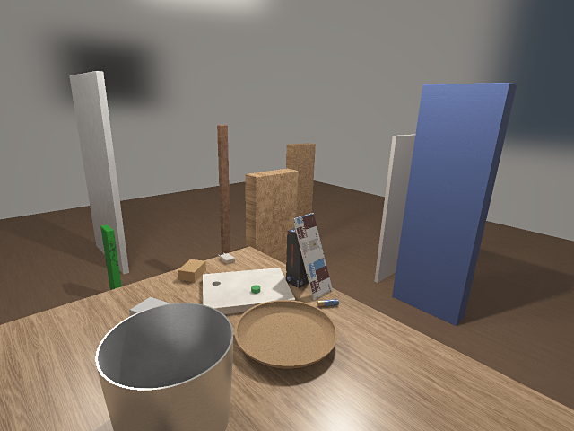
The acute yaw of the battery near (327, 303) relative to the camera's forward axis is 79 deg.
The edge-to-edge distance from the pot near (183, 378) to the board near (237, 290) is 0.173 m.
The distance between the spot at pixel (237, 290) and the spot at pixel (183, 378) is 0.269 m.
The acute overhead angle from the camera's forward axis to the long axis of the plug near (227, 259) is 40 deg.
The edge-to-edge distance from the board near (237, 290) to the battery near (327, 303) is 0.052 m.
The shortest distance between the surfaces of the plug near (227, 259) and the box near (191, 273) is 0.064 m.
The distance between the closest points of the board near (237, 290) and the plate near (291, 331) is 0.008 m.
